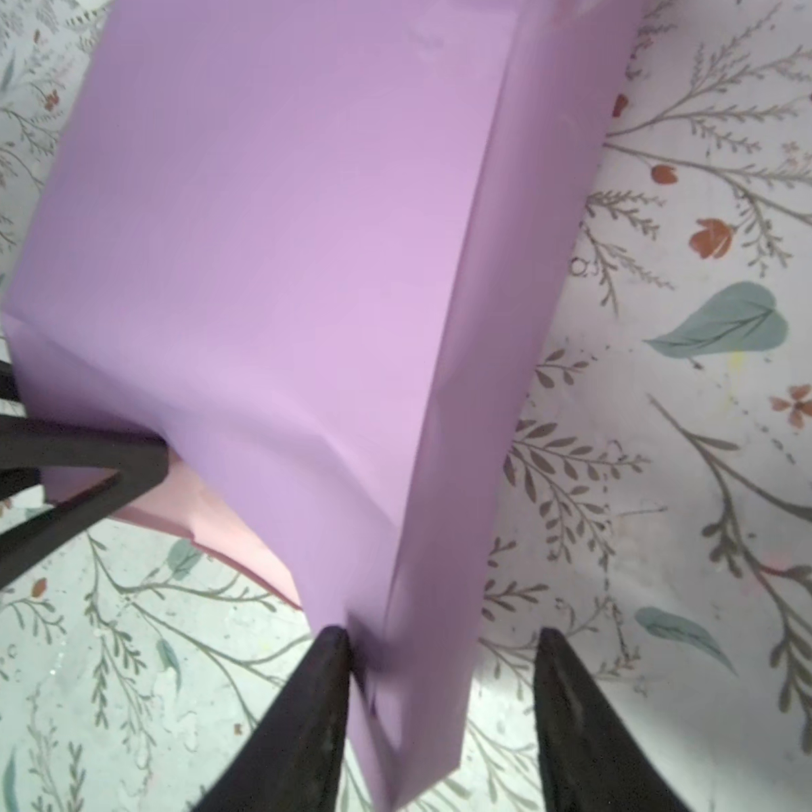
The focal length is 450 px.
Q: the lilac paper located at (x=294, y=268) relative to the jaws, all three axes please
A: 0.03 m to the left / 0.07 m up / 0.03 m forward
